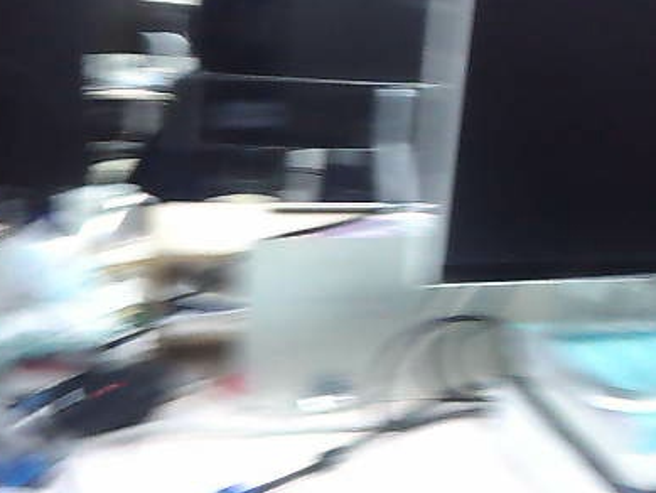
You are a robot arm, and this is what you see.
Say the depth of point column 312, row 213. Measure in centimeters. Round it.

89

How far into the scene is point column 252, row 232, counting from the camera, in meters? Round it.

0.80

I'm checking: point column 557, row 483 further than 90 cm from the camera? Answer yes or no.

no

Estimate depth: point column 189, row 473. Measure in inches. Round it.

24

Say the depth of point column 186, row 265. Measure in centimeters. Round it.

73

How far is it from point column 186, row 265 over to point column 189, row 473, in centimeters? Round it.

20

